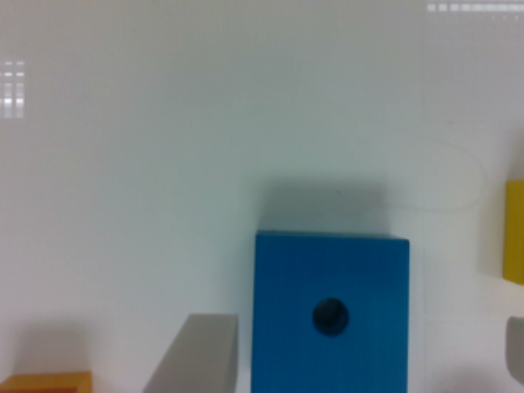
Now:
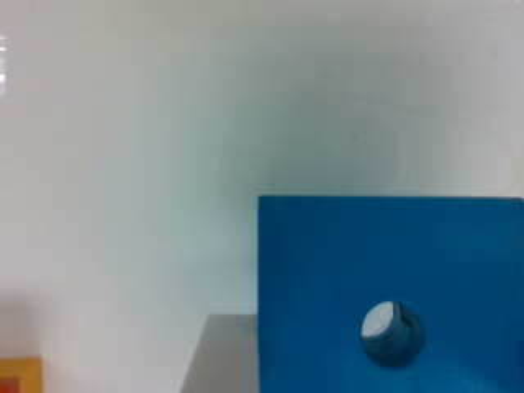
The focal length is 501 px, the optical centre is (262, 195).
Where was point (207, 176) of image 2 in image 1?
[220, 224]
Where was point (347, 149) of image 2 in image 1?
[331, 202]
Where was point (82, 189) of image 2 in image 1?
[122, 237]
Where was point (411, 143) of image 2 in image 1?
[382, 196]
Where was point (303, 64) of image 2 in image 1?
[295, 135]
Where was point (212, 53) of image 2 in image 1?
[222, 128]
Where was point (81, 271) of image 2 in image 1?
[122, 301]
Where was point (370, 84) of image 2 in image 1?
[348, 150]
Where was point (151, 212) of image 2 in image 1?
[176, 254]
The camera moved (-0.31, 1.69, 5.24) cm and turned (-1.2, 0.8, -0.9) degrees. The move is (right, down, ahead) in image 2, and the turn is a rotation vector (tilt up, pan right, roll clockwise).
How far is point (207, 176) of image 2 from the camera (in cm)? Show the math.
Same point in image 1: (220, 224)
Lens distortion: small
Without the rotation = (220, 224) rotated by (1.2, -0.8, 0.9) degrees = (213, 213)
Disparity in y = 213 - 176 = 37 px
Pixels from centre = 213 - 195 = 18 px
Depth = (focal length * move down - pixels from centre * move ahead) / disparity = (501 * 1.69 - 18 * 5.24) / 37 = (846.69 - 94.32) / 37 = 752.37 / 37 = 20.3 cm
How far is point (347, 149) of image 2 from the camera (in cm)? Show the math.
Same point in image 1: (331, 202)
Lens distortion: small
Without the rotation = (331, 202) rotated by (1.2, -0.8, 0.9) degrees = (324, 193)
Disparity in y = 193 - 149 = 44 px
Pixels from centre = 193 - 195 = -2 px
Depth = (focal length * move down - pixels from centre * move ahead) / disparity = (501 * 1.69 - (-2) * 5.24) / 44 = (846.69 - (-10.48)) / 44 = 857.17 / 44 = 19.5 cm
